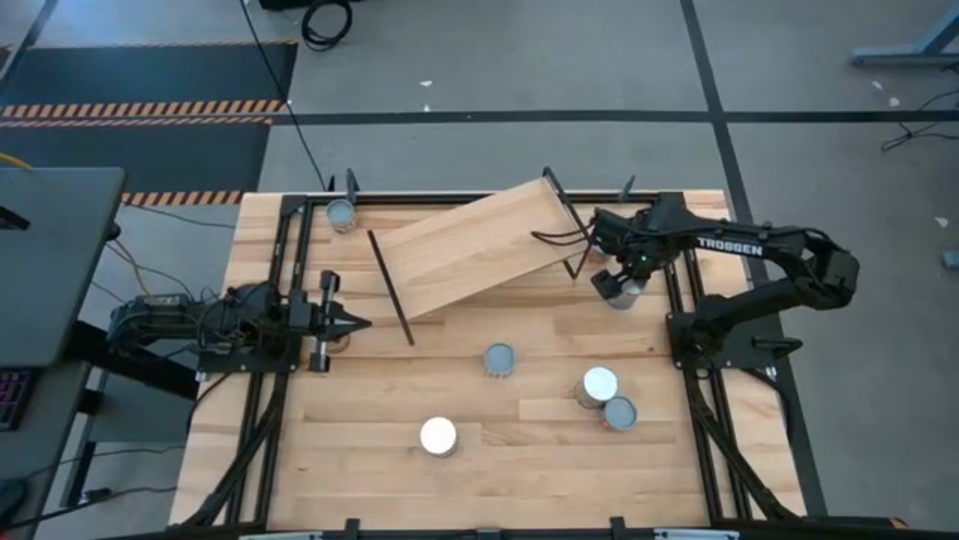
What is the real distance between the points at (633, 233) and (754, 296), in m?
0.23
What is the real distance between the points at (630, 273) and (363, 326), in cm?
51.5
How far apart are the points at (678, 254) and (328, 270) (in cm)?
67.1
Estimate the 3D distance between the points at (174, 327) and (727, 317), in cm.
101.3
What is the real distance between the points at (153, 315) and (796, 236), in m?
1.06
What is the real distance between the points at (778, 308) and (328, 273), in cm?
76.7
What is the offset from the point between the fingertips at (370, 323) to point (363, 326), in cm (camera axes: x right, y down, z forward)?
-1.2, 0.5, -0.7
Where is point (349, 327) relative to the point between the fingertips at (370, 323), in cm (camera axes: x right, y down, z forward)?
-3.5, 0.7, -1.0
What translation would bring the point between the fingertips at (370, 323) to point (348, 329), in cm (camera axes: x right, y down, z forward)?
-3.7, 0.9, -1.1
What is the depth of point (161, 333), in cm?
90.9
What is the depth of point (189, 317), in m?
0.86
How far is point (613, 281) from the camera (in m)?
0.93
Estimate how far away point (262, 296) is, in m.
0.79
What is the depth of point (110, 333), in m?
0.90
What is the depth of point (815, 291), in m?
0.68
